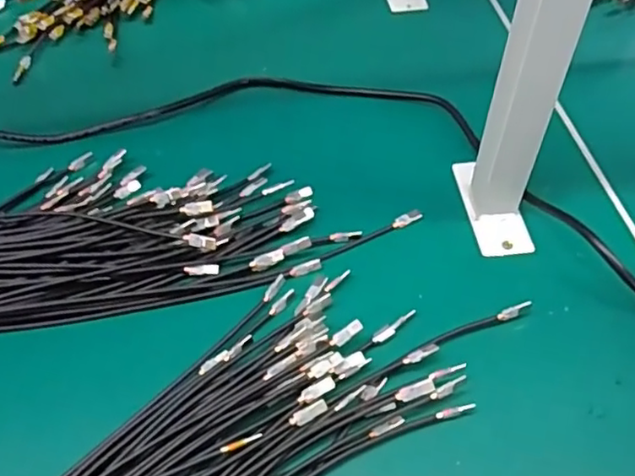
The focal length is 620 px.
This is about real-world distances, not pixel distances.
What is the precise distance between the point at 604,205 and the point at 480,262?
120 millimetres

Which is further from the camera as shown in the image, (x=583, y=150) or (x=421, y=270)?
(x=583, y=150)

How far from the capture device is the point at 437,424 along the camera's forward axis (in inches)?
14.48

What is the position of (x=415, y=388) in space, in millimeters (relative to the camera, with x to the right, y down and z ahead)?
(59, 92, 370)

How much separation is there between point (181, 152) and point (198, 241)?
13.0 cm

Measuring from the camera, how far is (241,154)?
53.5 cm

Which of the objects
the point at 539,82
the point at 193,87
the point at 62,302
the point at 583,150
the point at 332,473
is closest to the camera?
the point at 332,473

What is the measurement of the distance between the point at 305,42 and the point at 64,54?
25.0 centimetres

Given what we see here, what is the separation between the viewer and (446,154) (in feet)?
1.741

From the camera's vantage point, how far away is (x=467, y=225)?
0.482 m

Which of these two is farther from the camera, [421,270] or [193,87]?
[193,87]

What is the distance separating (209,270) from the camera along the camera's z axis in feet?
1.482

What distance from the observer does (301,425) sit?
1.183 ft

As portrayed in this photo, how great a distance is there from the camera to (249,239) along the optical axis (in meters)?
0.470

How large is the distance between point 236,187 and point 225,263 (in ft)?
0.234

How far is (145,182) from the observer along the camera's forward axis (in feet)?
1.726

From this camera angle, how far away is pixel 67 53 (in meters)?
0.662

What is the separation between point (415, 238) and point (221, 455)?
0.220 metres

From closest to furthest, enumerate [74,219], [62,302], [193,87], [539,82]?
[539,82], [62,302], [74,219], [193,87]

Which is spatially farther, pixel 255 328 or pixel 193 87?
pixel 193 87

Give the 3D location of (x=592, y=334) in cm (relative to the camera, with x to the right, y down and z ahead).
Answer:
(18.2, 6.5, 41.0)

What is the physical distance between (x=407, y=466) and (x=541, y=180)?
0.273m

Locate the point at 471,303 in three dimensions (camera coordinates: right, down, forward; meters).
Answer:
(0.108, 0.047, 0.433)
